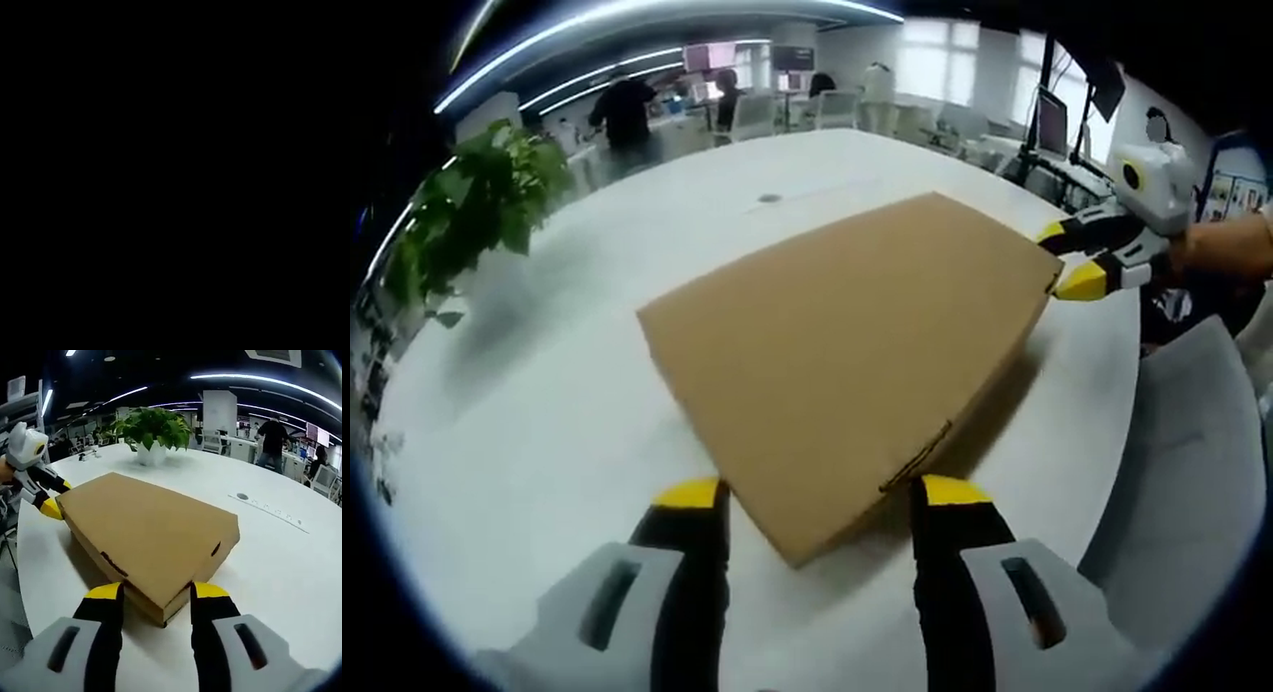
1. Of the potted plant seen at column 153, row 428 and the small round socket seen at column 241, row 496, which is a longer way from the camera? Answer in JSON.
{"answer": "potted plant"}
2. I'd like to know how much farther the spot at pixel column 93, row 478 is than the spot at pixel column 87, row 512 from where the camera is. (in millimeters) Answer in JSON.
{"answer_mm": 385}
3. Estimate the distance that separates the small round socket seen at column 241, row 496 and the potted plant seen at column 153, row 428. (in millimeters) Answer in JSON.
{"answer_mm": 437}
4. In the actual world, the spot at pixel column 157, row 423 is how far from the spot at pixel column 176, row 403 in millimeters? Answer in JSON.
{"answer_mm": 6031}
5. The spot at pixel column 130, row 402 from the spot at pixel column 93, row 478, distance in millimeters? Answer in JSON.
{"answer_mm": 6650}
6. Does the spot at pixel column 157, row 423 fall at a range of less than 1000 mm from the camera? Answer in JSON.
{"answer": true}
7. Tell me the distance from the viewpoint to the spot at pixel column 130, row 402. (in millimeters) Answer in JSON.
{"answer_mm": 4823}
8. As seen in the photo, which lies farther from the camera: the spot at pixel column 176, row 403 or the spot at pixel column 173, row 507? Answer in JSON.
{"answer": "spot at pixel column 176, row 403"}
